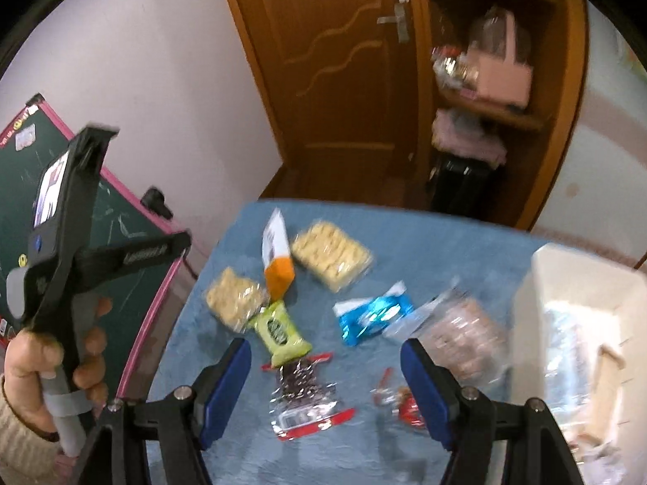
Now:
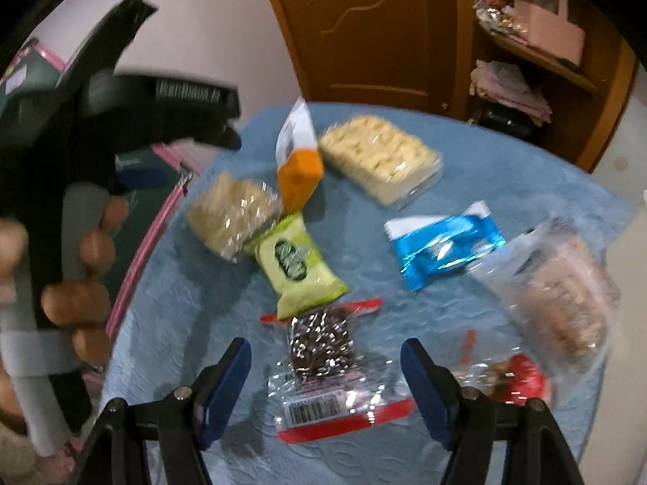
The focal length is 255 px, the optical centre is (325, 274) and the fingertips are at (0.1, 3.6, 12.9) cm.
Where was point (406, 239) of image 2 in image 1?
[346, 316]
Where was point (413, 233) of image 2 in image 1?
[350, 311]
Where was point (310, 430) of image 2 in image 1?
[295, 431]
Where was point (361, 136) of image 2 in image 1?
[318, 244]
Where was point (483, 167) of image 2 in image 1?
[408, 251]
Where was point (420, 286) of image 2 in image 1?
[354, 344]
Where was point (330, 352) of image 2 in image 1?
[304, 384]
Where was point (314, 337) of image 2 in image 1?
[294, 376]
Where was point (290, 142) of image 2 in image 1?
[271, 250]
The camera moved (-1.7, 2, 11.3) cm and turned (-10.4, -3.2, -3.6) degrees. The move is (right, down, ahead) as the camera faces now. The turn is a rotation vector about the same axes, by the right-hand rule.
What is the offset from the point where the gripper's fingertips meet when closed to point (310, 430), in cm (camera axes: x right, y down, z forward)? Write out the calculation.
Match in image 1: (295, 431)
Lens distortion: too large to triangulate
Depth by eye ≈ 13.5 cm
Right of the camera ≈ -1.0 cm
Down from the camera ≈ 9.6 cm
From the fingertips = (right, down, depth) - fingertips = (-1.0, 9.6, 13.5) - (0.1, 3.6, 12.9) = (-1.1, 6.0, 0.6) cm
Between the fingers? no
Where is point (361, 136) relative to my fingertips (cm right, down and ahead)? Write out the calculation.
Match in image 1: (318, 244)
Lens distortion: too large to triangulate
Depth by eye ≈ 18.2 cm
Right of the camera ≈ 2.9 cm
Down from the camera ≈ -11.1 cm
From the fingertips = (right, down, depth) - fingertips = (2.9, -11.1, 18.2) - (0.1, 3.6, 12.9) = (2.8, -14.7, 5.3) cm
Between the fingers? no
